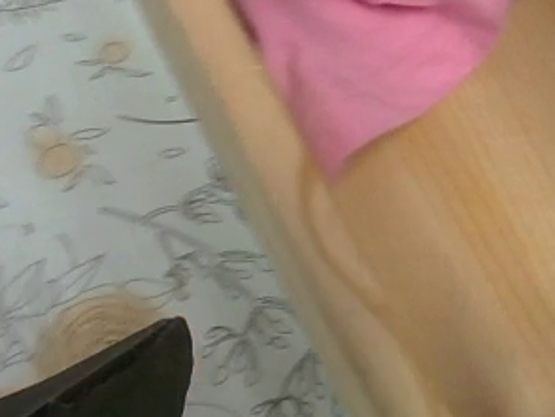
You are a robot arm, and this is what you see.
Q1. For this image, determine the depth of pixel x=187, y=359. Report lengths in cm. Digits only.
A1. 15.0

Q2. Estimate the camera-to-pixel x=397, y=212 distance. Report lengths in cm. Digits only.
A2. 24.3

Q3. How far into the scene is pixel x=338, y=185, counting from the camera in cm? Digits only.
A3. 24.5

